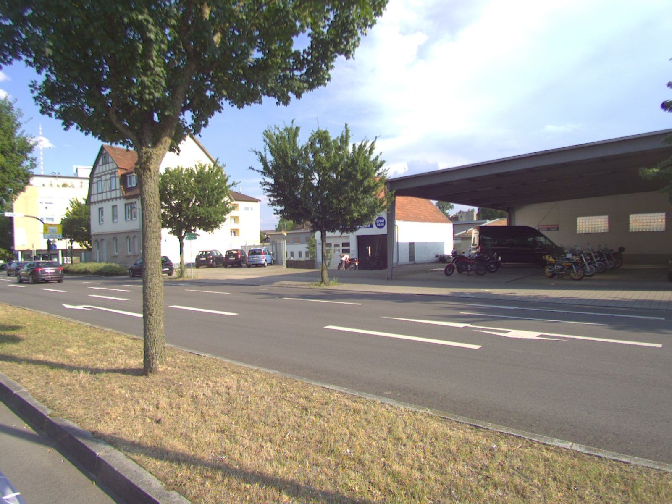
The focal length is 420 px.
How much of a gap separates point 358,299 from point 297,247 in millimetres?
52338

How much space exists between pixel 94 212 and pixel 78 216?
848 cm

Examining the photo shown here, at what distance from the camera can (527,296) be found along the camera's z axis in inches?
544

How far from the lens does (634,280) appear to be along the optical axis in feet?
57.2

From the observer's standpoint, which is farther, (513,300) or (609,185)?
(609,185)

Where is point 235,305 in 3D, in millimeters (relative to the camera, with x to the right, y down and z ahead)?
(-3100, 1593, 12681)

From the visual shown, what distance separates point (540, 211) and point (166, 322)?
110 ft

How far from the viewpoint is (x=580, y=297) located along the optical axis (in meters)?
13.2

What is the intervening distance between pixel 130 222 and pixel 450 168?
2927 cm

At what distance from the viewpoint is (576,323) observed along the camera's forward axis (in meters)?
8.83

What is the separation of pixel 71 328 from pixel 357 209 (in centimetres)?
1234

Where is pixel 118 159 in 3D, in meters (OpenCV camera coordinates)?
(-20.68, -8.55, 38.50)

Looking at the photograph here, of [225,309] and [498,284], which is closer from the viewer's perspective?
[225,309]

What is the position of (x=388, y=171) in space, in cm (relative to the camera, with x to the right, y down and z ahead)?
(244, -370, 1993)

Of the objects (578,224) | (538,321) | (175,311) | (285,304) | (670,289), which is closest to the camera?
(538,321)

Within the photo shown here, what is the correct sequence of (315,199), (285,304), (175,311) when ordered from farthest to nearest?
1. (315,199)
2. (285,304)
3. (175,311)

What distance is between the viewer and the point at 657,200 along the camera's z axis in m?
30.3

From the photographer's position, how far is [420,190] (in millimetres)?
23503

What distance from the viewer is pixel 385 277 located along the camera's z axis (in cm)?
2287

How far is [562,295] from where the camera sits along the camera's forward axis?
1371cm

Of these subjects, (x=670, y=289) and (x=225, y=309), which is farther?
(x=670, y=289)

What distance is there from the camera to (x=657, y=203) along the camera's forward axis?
99.4 feet

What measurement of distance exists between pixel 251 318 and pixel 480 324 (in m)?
5.04
